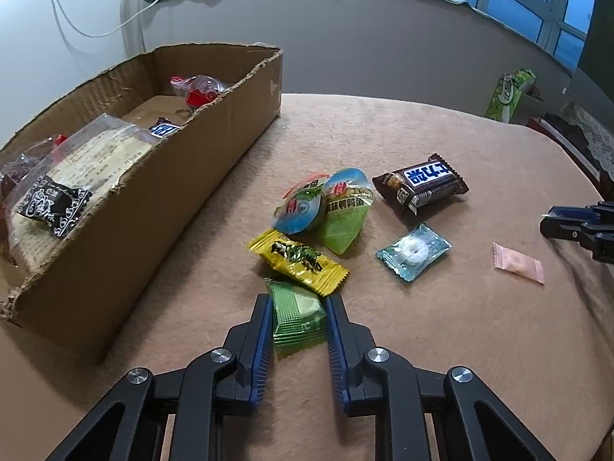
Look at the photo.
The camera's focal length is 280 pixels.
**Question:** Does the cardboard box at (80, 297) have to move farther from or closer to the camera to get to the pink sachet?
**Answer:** Farther

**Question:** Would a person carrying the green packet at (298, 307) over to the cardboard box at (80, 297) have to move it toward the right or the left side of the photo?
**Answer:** Left

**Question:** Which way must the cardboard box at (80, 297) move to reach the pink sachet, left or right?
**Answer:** Right

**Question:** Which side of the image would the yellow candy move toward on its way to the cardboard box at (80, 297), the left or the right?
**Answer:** Left

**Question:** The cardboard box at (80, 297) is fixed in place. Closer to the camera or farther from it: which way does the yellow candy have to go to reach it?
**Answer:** Closer

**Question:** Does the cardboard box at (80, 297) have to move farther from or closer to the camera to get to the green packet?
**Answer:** Farther

